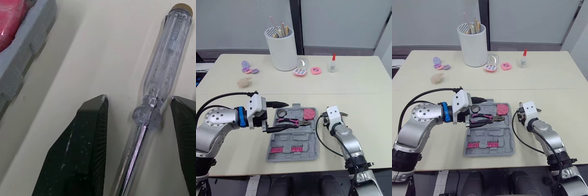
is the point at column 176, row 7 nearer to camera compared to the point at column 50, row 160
No

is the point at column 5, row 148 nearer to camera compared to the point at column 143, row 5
Yes

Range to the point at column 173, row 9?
11.6 centimetres

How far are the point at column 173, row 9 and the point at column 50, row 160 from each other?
10.1 centimetres

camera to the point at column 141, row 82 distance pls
10.6 centimetres

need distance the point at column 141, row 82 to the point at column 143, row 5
5.1 centimetres

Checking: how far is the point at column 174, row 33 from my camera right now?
10.8 centimetres

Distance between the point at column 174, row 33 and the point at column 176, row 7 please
2.0 centimetres

